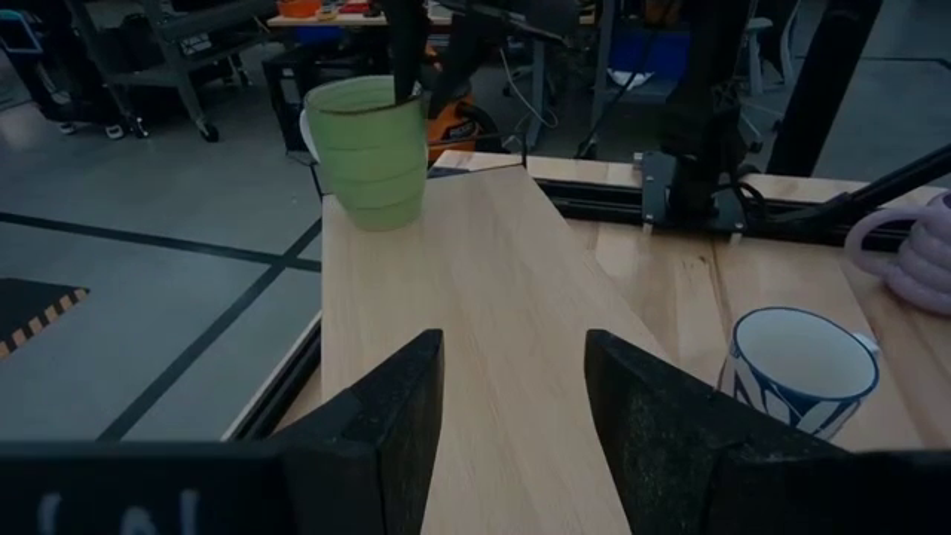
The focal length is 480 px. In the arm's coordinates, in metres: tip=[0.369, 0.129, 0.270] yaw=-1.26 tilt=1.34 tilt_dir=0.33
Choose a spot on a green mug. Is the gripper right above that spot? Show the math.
Green mug: at (361, 131)
Going straight down, the gripper lands: below the picture
Offset right in the picture ≈ -0.094 m
Offset up in the picture ≈ 0.252 m
Picture right, in the arm's axes = (cos(yaw), sin(yaw)) = (cos(-1.26), sin(-1.26)) = (0.306, -0.952)
Picture up, in the arm's axes = (-sin(yaw), cos(yaw)) = (0.952, 0.306)
Move = offset right × picture right + offset up × picture up = -0.094 × (0.306, -0.952) + 0.252 × (0.952, 0.306) = (0.211, 0.167) m
Goal = tip + move = (0.369, 0.129) + (0.211, 0.167) = (0.580, 0.296) m
Distance to move = √(0.211² + 0.167²) = 0.269 m
Lined up (within 0.02 m)? 0.269 ≥ 0.02, so no
